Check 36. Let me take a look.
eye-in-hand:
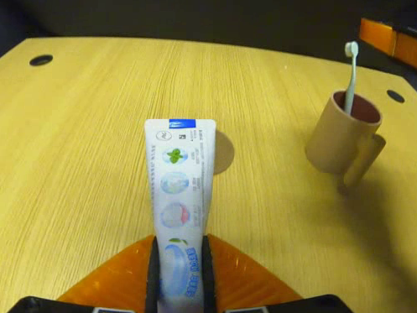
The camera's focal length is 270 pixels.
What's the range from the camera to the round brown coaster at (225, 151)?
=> 34.1 cm
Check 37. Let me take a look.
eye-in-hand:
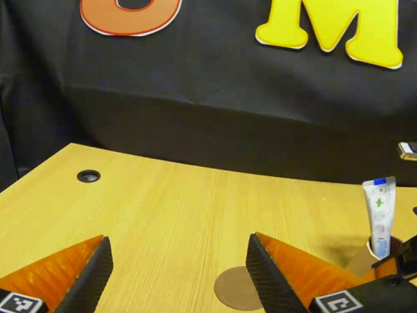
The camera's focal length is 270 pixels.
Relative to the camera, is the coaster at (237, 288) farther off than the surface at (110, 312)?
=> Yes
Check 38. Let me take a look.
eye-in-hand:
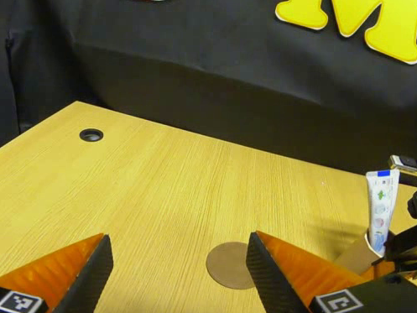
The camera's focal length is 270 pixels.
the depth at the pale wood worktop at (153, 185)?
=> 45.1 cm
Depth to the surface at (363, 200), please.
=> 55.3 cm
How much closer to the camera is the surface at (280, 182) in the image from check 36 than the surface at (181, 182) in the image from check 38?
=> 16.0 cm
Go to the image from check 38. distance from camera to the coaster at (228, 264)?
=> 34.1 cm
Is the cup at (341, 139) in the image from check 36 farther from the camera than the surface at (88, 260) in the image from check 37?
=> Yes
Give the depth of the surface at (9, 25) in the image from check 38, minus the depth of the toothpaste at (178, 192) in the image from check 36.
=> 35.3 cm
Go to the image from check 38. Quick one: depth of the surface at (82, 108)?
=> 61.4 cm
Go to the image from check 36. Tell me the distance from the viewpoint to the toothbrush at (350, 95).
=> 29.7 cm
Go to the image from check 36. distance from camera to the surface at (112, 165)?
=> 30.2 cm
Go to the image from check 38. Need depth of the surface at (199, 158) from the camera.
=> 55.9 cm
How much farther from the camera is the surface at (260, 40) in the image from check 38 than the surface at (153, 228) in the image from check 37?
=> 7.3 cm
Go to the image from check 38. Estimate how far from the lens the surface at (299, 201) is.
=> 50.2 cm
